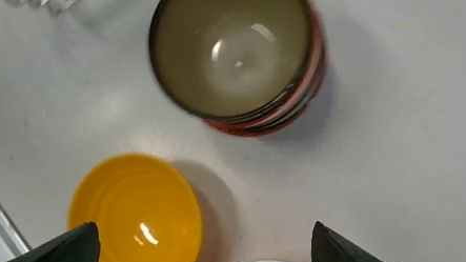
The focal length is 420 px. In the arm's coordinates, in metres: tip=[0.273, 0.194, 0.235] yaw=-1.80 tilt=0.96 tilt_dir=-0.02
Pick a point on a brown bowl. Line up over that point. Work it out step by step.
Brown bowl: at (231, 33)
Going straight down, the gripper lands at: (286, 217)
Offset right in the picture ≈ -0.032 m
Offset up in the picture ≈ 0.141 m
Picture right, in the arm's axes = (cos(yaw), sin(yaw)) = (cos(-1.80), sin(-1.80)) = (-0.227, -0.974)
Picture up, in the arm's axes = (-sin(yaw), cos(yaw)) = (0.974, -0.227)
Move = offset right × picture right + offset up × picture up = -0.032 × (-0.227, -0.974) + 0.141 × (0.974, -0.227) = (0.145, -0.001) m
Goal = tip + move = (0.273, 0.194) + (0.145, -0.001) = (0.418, 0.193) m
Distance to move = √(0.145² + (-0.001)²) = 0.145 m
Lined up to begin with (within 0.02 m)? 0.145 ≥ 0.02, so no
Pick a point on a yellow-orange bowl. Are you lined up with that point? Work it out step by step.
Yellow-orange bowl: at (140, 201)
Going straight down, the gripper lands at: (286, 217)
Offset right in the picture ≈ -0.131 m
Offset up in the picture ≈ 0.014 m
Picture right, in the arm's axes = (cos(yaw), sin(yaw)) = (cos(-1.80), sin(-1.80)) = (-0.227, -0.974)
Picture up, in the arm's axes = (-sin(yaw), cos(yaw)) = (0.974, -0.227)
Move = offset right × picture right + offset up × picture up = -0.131 × (-0.227, -0.974) + 0.014 × (0.974, -0.227) = (0.043, 0.124) m
Goal = tip + move = (0.273, 0.194) + (0.043, 0.124) = (0.316, 0.318) m
Distance to move = √(0.043² + 0.124²) = 0.131 m
Lined up (within 0.02 m)? 0.131 ≥ 0.02, so no
